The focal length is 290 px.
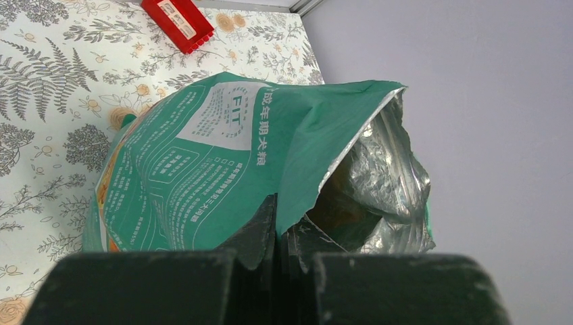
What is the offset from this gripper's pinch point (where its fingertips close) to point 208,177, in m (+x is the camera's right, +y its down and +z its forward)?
(-0.044, -0.012, 0.018)

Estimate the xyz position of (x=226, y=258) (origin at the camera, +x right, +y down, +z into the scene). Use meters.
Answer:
(-0.007, 0.011, 0.034)

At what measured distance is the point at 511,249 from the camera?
0.616m

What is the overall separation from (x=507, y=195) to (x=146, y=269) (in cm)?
72.9

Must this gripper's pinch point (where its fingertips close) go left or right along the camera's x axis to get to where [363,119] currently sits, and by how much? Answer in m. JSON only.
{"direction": "right", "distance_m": 0.036}

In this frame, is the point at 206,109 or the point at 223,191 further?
the point at 206,109

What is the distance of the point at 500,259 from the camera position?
637 millimetres

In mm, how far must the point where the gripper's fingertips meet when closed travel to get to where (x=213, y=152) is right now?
57

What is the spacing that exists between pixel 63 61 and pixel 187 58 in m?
0.180

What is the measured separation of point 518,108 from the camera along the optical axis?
536 mm

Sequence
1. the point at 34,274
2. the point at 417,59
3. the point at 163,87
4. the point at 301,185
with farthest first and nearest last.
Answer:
1. the point at 417,59
2. the point at 163,87
3. the point at 34,274
4. the point at 301,185

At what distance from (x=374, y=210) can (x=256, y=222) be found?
7.5cm

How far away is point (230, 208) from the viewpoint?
15.1cm

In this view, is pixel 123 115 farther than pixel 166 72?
No

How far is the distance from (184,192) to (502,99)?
61.9 centimetres

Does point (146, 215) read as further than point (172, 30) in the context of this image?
No

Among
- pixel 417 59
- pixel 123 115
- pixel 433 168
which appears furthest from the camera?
pixel 433 168

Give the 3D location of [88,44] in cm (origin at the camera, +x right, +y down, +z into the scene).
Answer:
(-27.8, -16.8, 39.9)

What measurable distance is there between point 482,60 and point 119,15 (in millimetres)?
638

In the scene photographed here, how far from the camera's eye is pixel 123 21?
438mm

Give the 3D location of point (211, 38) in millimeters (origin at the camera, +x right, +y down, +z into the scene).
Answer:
(-143, -238, 544)

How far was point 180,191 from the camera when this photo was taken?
0.172 metres

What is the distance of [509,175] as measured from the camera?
22.75 inches

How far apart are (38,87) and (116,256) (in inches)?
17.38

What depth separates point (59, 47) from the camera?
1.230 feet

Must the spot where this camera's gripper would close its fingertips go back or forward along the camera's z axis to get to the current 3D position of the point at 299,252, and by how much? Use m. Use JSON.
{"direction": "back", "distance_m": 0.073}

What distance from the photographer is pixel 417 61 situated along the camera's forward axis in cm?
62.4
